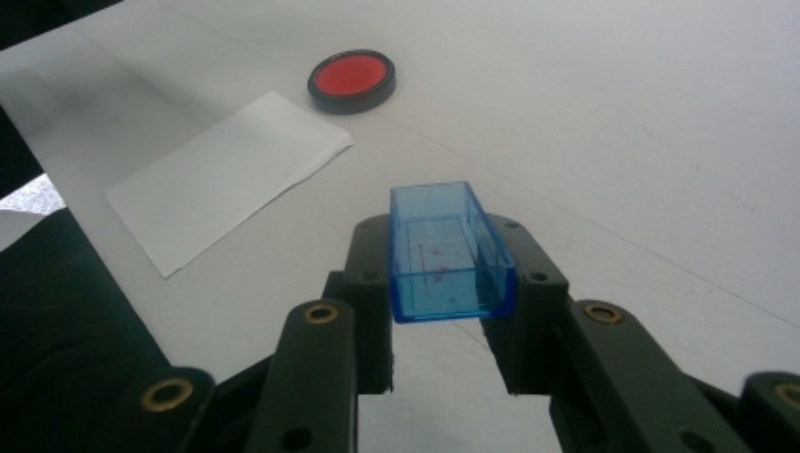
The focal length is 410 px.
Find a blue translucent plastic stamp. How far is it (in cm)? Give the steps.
Location: (451, 268)
Endpoints: (390, 255), (505, 247)
Size in the image = √((505 - 390)² + (255 - 247)²) = 115 px
True size ≈ 2.4 cm
Distance = focal length × true size / size in the image = 410 × 2.4 / 115 = 8.6 cm
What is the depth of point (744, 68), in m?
0.279
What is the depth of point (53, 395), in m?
0.198
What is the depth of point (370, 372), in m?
0.078
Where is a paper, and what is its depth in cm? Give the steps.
Location: (182, 202)
Endpoints: (135, 235), (308, 111)
Size in the image = √((308 - 135)² + (235 - 111)²) = 213 px
True size ≈ 14.7 cm
Distance = focal length × true size / size in the image = 410 × 14.7 / 213 = 28.3 cm
